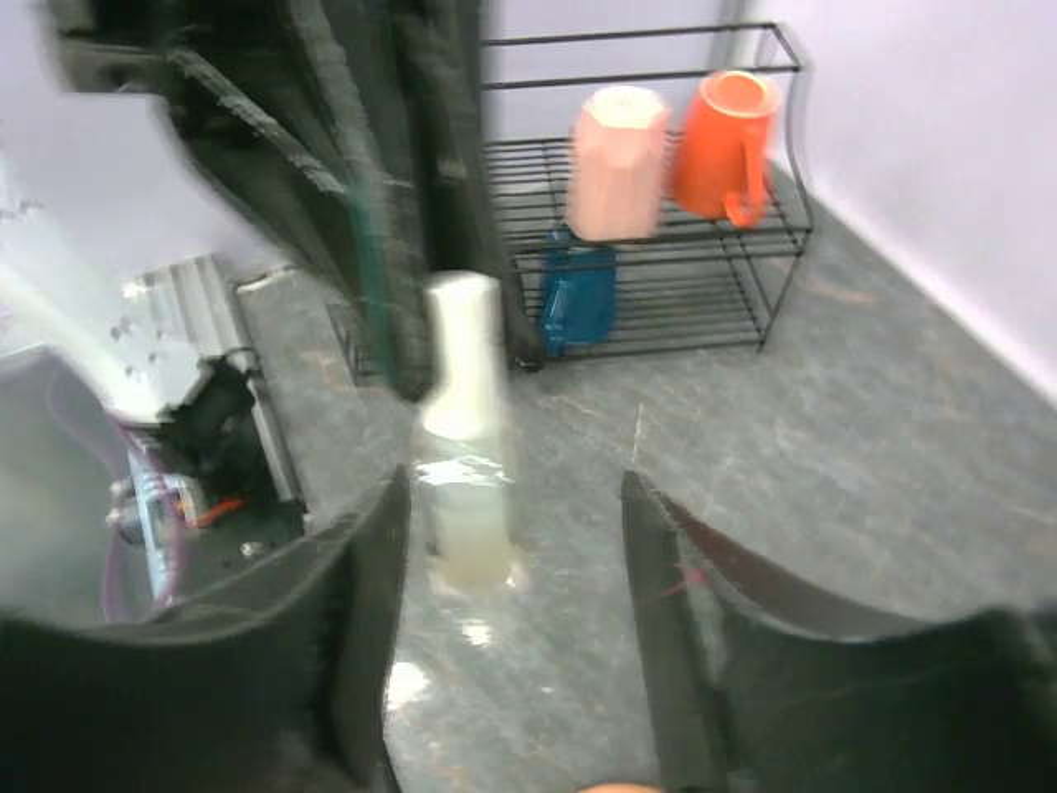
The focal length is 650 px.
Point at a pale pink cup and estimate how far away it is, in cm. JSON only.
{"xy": [618, 147], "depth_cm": 50.0}
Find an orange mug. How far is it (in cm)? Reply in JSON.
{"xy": [720, 152], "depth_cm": 53.7}
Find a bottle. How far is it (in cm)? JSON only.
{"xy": [459, 445], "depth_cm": 12.5}
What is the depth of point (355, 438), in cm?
62.6
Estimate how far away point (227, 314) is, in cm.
71.8
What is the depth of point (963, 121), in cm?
64.9
